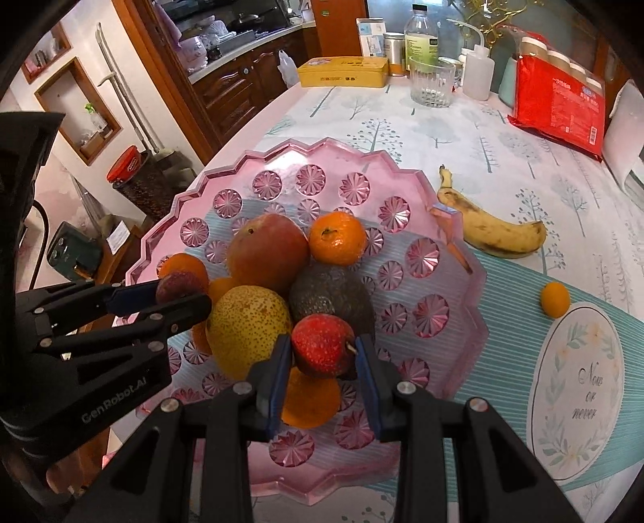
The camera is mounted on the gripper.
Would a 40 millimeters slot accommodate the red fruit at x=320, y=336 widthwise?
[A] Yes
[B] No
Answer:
[A]
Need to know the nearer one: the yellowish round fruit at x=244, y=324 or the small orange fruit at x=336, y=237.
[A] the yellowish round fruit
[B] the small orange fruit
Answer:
[A]
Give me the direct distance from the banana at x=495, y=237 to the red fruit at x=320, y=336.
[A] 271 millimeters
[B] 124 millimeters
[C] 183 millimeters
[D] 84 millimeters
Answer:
[C]
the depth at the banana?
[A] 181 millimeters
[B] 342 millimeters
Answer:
[A]
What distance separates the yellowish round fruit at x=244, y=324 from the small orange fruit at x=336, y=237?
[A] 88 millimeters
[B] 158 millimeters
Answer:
[A]
